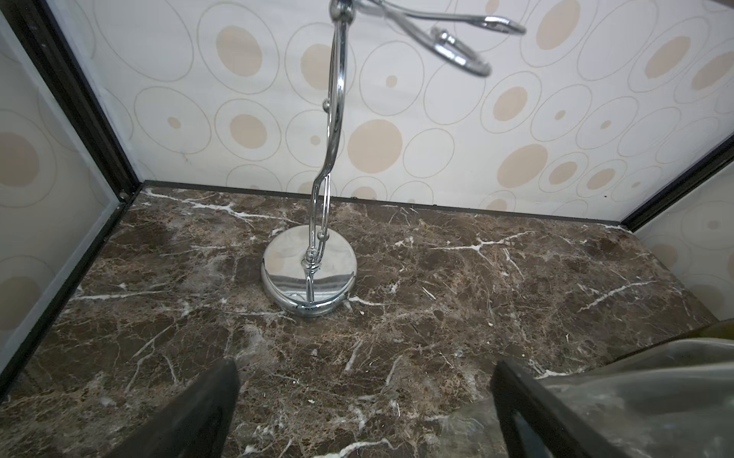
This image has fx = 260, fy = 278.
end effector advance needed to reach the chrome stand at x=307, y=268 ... 24.6 centimetres
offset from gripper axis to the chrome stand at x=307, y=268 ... 8.2 centimetres to the left, then 13.0 centimetres down
